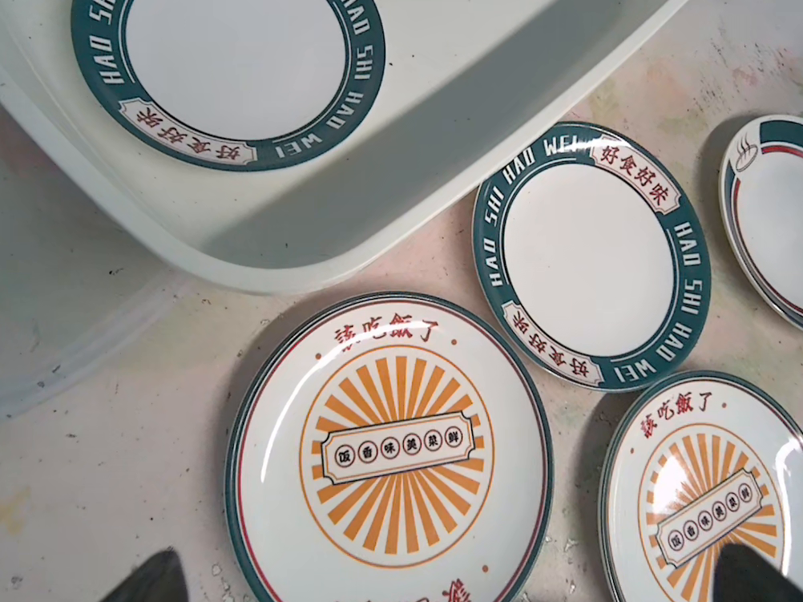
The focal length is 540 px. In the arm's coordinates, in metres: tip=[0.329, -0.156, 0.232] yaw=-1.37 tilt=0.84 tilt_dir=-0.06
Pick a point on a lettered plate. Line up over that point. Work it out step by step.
Lettered plate: at (390, 460)
Spot straight below the gripper: (340, 481)
Error right in the image ≈ 0.027 m
Error up in the image ≈ 0.010 m
Image right, in the arm's axes = (cos(yaw), sin(yaw)) = (cos(-1.37), sin(-1.37)) = (0.199, -0.980)
Image up, in the arm's axes = (-sin(yaw), cos(yaw)) = (0.980, 0.199)
Move = error right × image right + error up × image up = 0.027 × (0.199, -0.980) + 0.010 × (0.980, 0.199) = (0.015, -0.024) m
Target = tip + move = (0.329, -0.156) + (0.015, -0.024) = (0.344, -0.180) m
Length of the move = √(0.015² + (-0.024)²) = 0.028 m
Lined up before the move (within 0.02 m)? 0.028 ≥ 0.02, so no
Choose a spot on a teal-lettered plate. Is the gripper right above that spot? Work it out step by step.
Teal-lettered plate: at (588, 232)
Spot straight below the gripper: (340, 481)
Error right in the image ≈ 0.166 m
Error up in the image ≈ 0.150 m
Image right, in the arm's axes = (cos(yaw), sin(yaw)) = (cos(-1.37), sin(-1.37)) = (0.199, -0.980)
Image up, in the arm's axes = (-sin(yaw), cos(yaw)) = (0.980, 0.199)
Move = error right × image right + error up × image up = 0.166 × (0.199, -0.980) + 0.150 × (0.980, 0.199) = (0.180, -0.133) m
Target = tip + move = (0.329, -0.156) + (0.180, -0.133) = (0.509, -0.289) m
Length of the move = √(0.180² + (-0.133)²) = 0.224 m
Lined up (within 0.02 m)? 0.224 ≥ 0.02, so no
